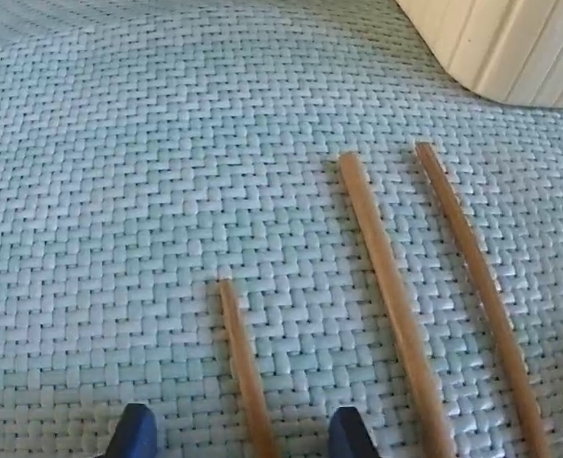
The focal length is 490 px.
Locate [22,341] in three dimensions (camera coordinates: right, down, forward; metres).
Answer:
(-0.074, 0.031, 0.125)

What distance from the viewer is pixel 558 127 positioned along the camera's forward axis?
0.197 metres

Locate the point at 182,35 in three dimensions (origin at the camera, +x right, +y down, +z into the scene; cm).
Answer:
(-4.1, -8.5, 20.0)

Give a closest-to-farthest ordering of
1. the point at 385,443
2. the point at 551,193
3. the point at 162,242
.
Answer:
the point at 385,443 < the point at 162,242 < the point at 551,193

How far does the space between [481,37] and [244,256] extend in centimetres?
13.1

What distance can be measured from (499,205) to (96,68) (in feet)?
0.542

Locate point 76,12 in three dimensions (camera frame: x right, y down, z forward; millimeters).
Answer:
(-96, -109, 209)

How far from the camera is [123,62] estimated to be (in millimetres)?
189

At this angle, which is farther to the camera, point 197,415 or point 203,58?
point 203,58

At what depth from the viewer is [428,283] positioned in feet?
0.479

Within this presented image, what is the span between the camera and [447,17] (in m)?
0.192

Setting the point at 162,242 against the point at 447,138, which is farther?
the point at 447,138

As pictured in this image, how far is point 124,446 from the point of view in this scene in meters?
0.090

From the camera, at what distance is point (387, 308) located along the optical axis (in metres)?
0.138

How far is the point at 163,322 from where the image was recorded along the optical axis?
13.2 cm

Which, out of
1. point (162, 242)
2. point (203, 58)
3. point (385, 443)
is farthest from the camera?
point (203, 58)

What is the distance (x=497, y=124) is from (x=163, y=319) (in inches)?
6.02

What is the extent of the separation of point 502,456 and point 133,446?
0.330 ft

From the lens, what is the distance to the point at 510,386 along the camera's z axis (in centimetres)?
13.0

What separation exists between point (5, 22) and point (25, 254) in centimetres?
14.4

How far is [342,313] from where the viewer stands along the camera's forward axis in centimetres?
13.8

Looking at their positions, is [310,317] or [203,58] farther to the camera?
[203,58]

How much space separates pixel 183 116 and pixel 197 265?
2.45 inches
